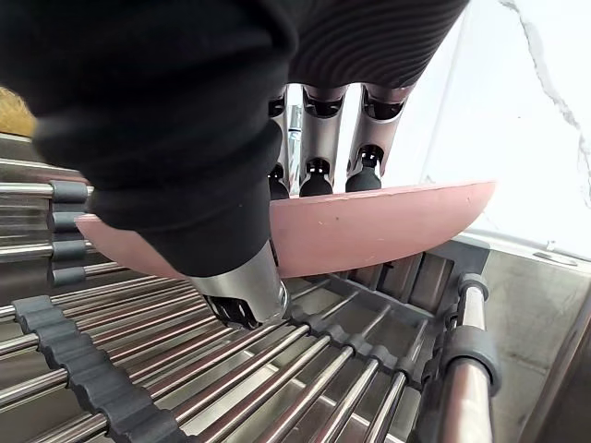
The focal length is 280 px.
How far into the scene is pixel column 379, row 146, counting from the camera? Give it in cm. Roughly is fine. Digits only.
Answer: 13
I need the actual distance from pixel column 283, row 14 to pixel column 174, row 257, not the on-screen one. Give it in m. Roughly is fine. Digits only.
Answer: 0.05
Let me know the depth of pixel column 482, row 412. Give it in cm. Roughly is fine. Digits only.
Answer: 7
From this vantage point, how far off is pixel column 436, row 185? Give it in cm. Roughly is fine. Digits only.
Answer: 9
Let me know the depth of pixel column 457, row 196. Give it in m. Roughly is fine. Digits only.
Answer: 0.10
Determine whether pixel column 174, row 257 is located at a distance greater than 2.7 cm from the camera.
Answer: Yes.
